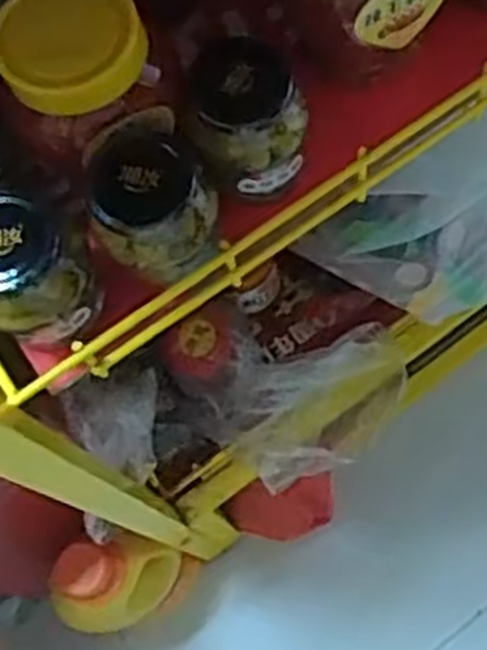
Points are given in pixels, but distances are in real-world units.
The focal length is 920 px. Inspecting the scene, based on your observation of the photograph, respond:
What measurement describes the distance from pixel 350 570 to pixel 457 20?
75.8 cm

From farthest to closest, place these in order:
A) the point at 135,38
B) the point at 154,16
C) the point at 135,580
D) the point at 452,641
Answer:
the point at 452,641, the point at 135,580, the point at 154,16, the point at 135,38

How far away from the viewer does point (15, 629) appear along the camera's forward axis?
112.8cm

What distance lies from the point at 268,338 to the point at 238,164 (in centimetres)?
47.0

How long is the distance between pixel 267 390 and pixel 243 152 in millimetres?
355

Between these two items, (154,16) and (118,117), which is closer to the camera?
(118,117)

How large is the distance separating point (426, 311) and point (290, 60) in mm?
326

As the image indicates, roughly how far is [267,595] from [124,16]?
0.841 meters

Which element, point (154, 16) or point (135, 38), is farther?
point (154, 16)

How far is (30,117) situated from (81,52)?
54mm

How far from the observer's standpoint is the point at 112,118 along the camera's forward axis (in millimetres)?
507

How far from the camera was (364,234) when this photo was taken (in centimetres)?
76.1

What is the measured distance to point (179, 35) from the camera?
63.6 cm

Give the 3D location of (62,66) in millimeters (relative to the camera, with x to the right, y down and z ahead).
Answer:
(-94, -134, 476)

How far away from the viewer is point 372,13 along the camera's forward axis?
517mm

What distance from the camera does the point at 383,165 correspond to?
550 millimetres

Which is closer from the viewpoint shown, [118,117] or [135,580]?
[118,117]

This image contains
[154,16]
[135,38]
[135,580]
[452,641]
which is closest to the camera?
[135,38]

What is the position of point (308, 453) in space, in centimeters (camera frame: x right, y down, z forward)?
(5.8, 11.0, 81.8)

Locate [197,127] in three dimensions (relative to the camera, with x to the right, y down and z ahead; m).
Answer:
(-0.026, -0.110, 0.510)

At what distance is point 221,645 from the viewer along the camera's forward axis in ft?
3.775

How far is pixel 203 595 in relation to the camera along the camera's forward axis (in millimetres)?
1156

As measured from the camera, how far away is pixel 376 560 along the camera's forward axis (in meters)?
1.166
